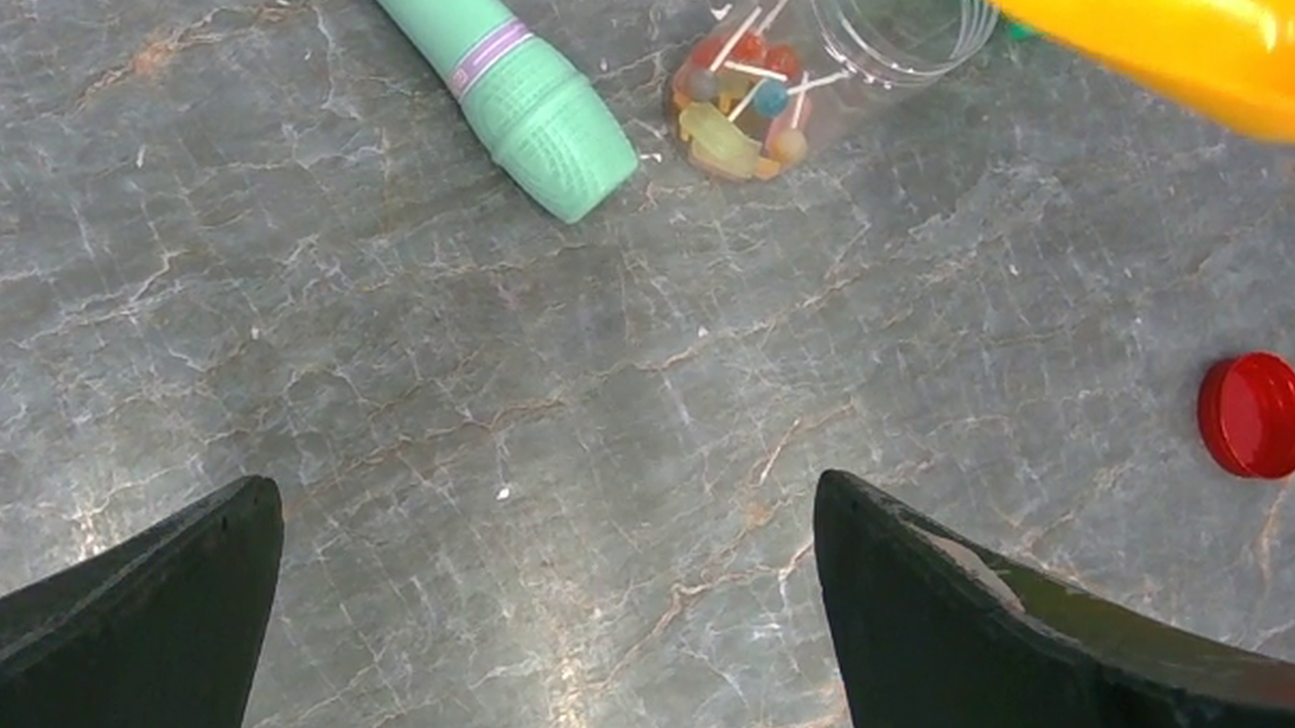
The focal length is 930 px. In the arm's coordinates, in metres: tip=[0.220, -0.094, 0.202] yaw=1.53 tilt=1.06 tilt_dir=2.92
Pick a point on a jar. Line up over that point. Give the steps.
Jar: at (851, 26)
Where the gripper would land: (388, 512)
Error right in the picture ≈ 0.122 m
Error up in the picture ≈ 0.143 m
Picture right, in the arm's axes = (cos(yaw), sin(yaw)) = (cos(1.53), sin(1.53)) = (0.041, 0.999)
Picture up, in the arm's axes = (-sin(yaw), cos(yaw)) = (-0.999, 0.041)
Move = error right * picture right + error up * picture up = 0.122 * (0.041, 0.999) + 0.143 * (-0.999, 0.041) = (-0.138, 0.128) m
New position = tip + move = (0.220, -0.094) + (-0.138, 0.128) = (0.082, 0.034) m
Length of the move = sqrt((-0.138)^2 + 0.128^2) = 0.188 m
Lined up to begin with (within 0.02 m)? 0.188 >= 0.02, so no
